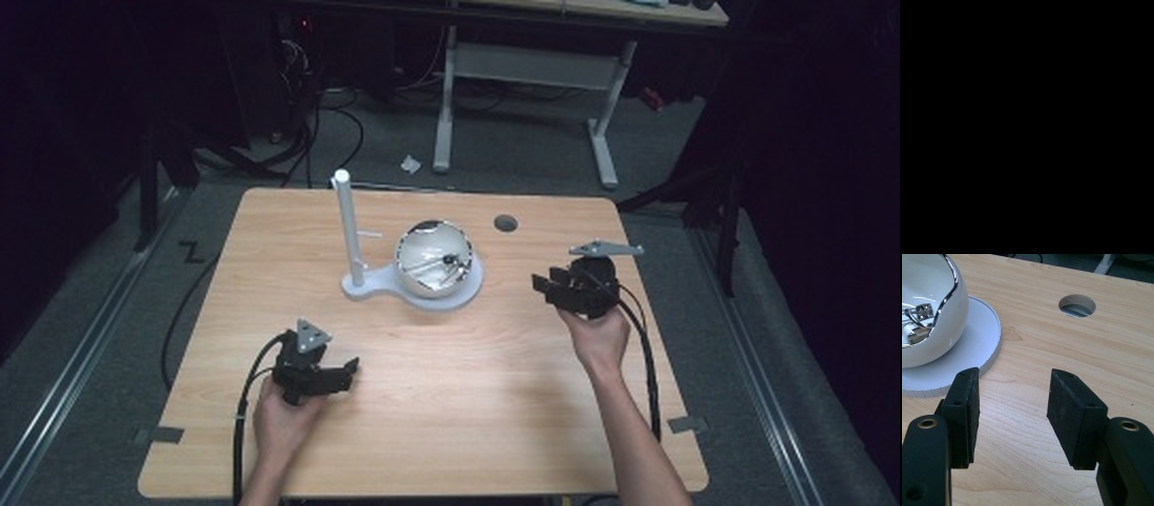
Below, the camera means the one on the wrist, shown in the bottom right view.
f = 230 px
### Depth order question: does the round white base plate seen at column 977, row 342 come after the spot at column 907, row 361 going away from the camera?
yep

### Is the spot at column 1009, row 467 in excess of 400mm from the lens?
nope

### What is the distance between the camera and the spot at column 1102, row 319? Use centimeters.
31.6cm

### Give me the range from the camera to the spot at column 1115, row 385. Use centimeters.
25.8cm

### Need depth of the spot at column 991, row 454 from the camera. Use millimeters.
210mm

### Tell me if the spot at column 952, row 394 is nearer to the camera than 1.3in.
nope

